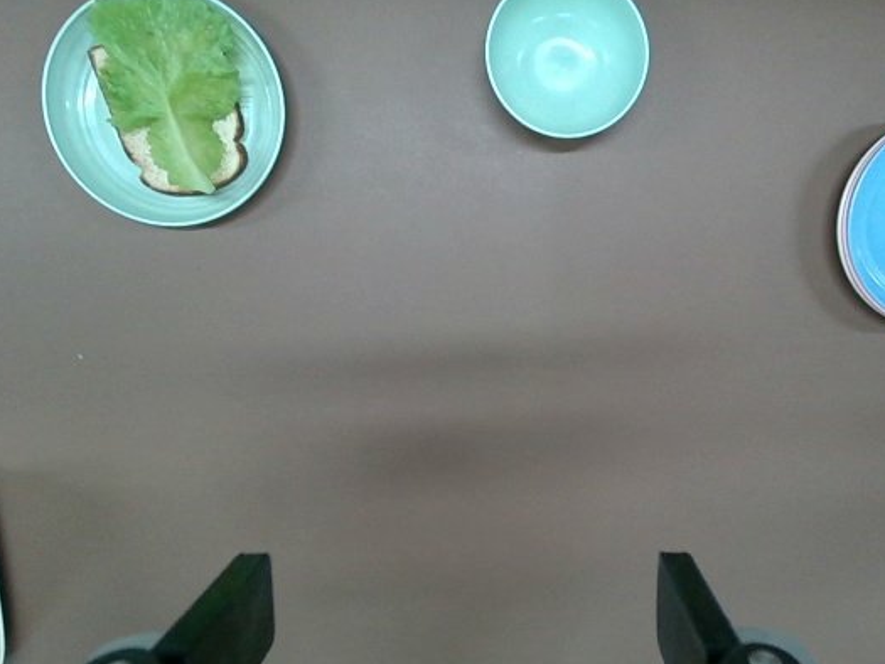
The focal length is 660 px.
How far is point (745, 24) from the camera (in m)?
0.58
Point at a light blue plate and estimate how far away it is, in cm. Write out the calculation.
Pixel: (85, 140)
Endpoints: (73, 14), (252, 193)
Size in pixels = sqrt((252 - 73)^2 + (193 - 14)^2) = 253 px
Real size: about 20.3 cm
Distance = focal length * real size / size in pixels = 660 * 20.3 / 253 = 53.0 cm
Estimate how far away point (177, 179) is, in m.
0.53
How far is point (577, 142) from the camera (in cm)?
59.4
